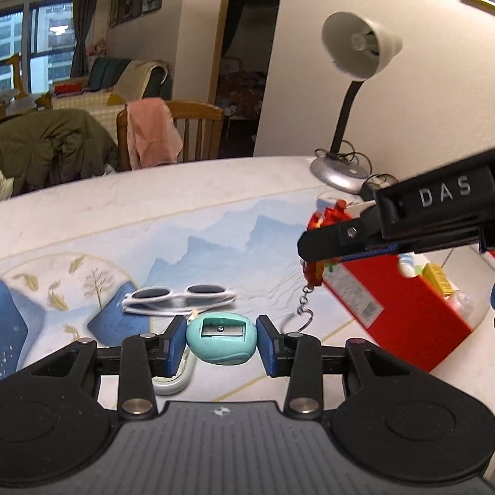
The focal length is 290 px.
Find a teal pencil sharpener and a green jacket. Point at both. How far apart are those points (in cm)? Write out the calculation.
Teal pencil sharpener: at (218, 337), depth: about 12.6 cm
Green jacket: at (45, 148), depth: about 94.0 cm
Gap across the image: about 85.0 cm
Depth gap = 94.0 - 12.6 = 81.4 cm
Distance = sqrt(gap across the image^2 + depth gap^2) = sqrt(85.0^2 + 81.4^2) = 117.7 cm
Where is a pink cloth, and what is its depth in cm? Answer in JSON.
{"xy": [155, 143], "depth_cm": 106.6}
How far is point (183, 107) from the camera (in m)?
1.06
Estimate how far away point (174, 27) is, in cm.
156.2
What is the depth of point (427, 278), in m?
0.39
